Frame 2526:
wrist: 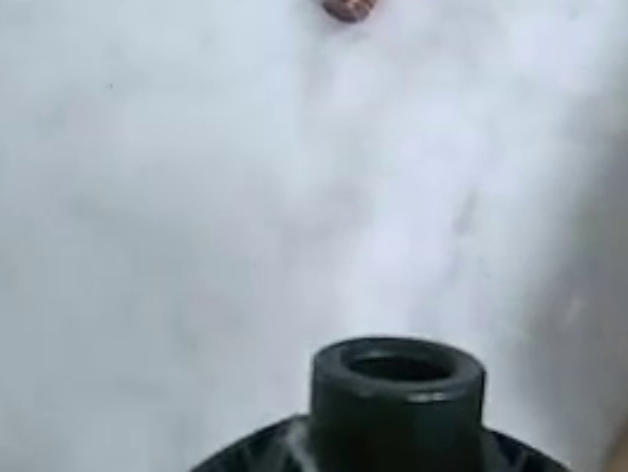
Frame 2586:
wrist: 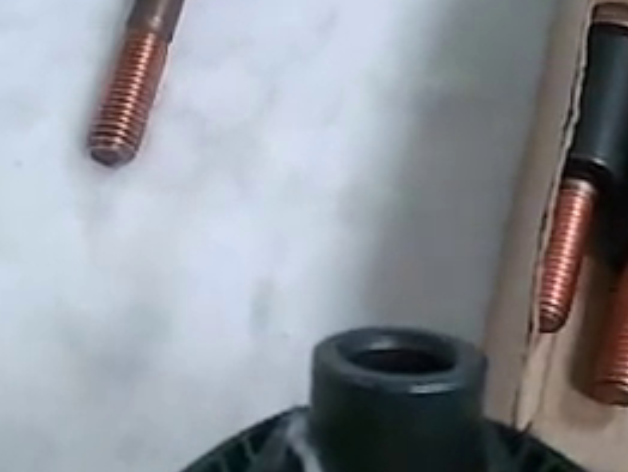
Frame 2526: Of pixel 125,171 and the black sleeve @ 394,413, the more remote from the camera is pixel 125,171.
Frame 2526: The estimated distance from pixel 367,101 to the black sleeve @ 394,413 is 84 millimetres.
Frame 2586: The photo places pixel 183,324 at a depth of 191 millimetres.
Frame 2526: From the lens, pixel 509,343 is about 175 millimetres away.
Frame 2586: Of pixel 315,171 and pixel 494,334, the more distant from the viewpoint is pixel 315,171.
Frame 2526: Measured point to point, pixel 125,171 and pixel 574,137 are 75 millimetres apart.
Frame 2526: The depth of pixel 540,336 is 175 millimetres.
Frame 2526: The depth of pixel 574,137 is 185 millimetres.
